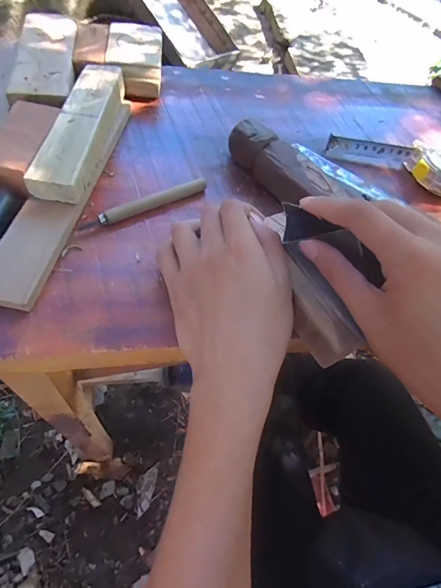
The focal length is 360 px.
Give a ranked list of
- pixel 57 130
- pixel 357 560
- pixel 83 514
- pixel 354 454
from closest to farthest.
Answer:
pixel 57 130 < pixel 357 560 < pixel 354 454 < pixel 83 514

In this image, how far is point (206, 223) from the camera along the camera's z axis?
0.277m

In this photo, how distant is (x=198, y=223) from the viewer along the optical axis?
0.939ft

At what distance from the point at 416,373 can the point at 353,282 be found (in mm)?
67

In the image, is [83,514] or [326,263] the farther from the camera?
[83,514]

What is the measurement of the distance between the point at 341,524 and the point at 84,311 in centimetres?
37.3

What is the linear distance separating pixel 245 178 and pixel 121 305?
19.3cm

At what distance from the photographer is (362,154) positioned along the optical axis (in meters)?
0.416

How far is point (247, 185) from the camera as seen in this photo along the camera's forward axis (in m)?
0.371

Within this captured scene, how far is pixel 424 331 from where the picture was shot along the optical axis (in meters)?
0.207

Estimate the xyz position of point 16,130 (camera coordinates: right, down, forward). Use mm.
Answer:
(-183, -146, 319)

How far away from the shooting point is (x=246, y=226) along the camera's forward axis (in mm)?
258

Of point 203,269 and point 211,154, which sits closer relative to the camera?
point 203,269

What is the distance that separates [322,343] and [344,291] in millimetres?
42

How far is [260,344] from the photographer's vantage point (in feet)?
0.774

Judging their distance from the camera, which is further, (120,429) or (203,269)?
(120,429)

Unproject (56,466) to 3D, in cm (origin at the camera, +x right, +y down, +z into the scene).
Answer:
(-45.8, 48.2, 99.4)

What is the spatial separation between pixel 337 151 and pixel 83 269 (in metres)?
0.315

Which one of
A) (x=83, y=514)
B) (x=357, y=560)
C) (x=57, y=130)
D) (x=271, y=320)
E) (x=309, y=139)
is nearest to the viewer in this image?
(x=271, y=320)

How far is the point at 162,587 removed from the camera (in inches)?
8.54

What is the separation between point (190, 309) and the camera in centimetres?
25.4

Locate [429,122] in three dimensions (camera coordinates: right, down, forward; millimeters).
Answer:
(284, -233, 486)

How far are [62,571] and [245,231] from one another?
1.038m
